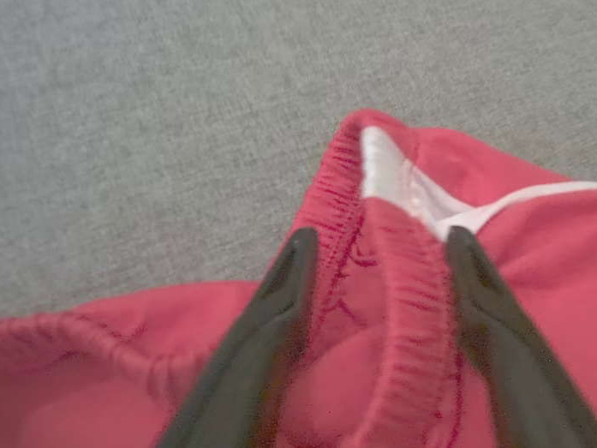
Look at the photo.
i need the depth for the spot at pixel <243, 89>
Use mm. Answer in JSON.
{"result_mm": 137}
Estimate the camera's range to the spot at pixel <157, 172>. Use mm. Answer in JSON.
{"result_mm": 127}
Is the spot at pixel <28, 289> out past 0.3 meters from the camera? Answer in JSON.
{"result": false}
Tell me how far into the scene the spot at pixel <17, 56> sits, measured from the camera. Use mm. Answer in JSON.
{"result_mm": 139}
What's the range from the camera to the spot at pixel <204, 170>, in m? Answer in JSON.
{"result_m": 0.127}
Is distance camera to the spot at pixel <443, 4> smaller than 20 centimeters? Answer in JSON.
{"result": true}
